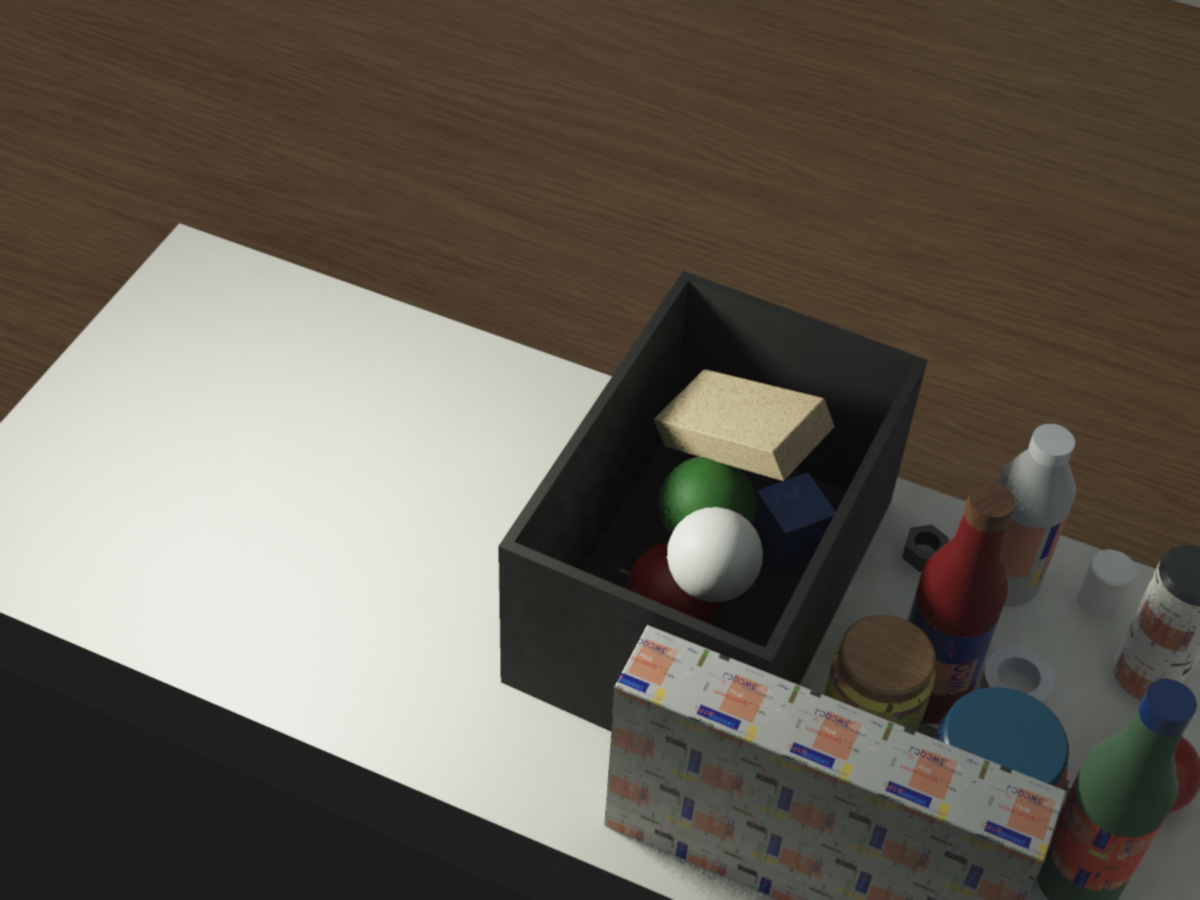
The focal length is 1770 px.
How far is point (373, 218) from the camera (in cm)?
302.3
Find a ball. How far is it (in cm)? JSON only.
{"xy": [715, 554], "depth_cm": 121.8}
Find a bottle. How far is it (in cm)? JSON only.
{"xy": [1118, 800], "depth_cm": 110.9}
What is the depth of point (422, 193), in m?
3.068
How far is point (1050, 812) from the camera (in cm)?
106.4
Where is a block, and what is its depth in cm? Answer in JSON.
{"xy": [792, 519], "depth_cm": 137.0}
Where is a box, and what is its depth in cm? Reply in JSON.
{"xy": [811, 788], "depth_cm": 109.6}
